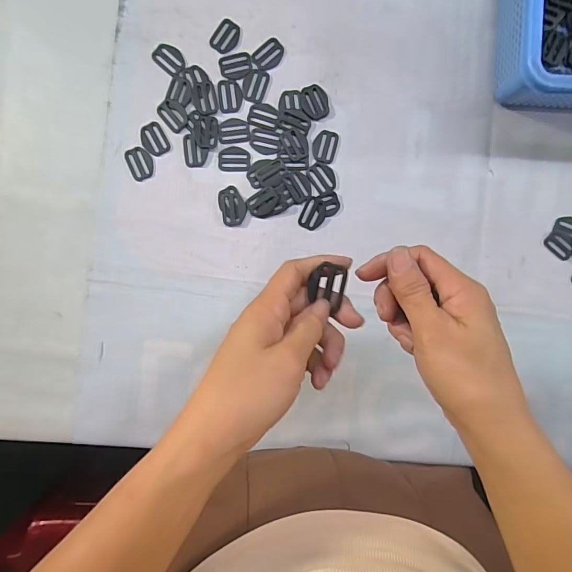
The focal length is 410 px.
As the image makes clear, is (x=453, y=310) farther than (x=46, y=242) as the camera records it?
No

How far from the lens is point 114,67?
0.40 m

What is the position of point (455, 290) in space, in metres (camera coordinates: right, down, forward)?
(0.096, 0.003, 0.229)

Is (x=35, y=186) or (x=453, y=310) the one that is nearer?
(x=453, y=310)

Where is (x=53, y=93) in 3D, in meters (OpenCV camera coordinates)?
(-0.229, -0.189, 0.398)

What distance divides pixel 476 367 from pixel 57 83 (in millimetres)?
444

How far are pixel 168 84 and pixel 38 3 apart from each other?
0.15 metres

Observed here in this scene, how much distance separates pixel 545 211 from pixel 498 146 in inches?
3.32

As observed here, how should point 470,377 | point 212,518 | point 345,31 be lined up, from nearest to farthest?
point 470,377 → point 212,518 → point 345,31

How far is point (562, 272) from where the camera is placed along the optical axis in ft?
1.40

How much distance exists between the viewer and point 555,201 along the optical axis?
0.42 meters

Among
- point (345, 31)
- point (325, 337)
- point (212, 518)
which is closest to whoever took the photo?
point (325, 337)

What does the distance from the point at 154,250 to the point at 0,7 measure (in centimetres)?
27.5

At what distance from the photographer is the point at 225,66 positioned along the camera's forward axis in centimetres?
40.5

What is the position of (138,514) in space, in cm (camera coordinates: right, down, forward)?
(-7.3, 11.3, 20.1)

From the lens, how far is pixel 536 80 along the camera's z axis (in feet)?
1.05

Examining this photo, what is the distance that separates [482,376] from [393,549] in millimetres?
144

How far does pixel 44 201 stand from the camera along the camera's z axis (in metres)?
0.41

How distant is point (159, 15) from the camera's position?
0.40 meters

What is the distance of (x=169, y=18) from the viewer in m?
0.40

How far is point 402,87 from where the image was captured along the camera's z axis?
1.348 ft

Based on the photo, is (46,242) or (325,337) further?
(46,242)

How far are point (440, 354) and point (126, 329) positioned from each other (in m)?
0.32
